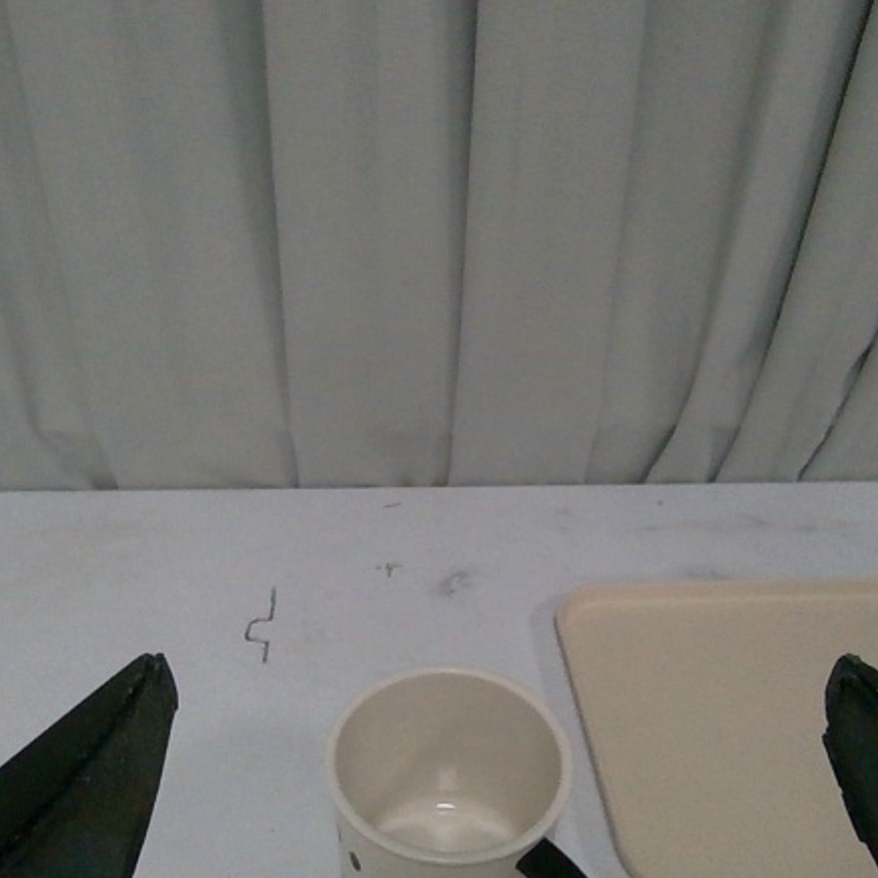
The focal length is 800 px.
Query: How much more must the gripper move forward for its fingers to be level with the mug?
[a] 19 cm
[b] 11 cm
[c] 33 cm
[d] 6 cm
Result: a
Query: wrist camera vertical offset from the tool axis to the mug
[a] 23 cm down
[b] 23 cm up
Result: a
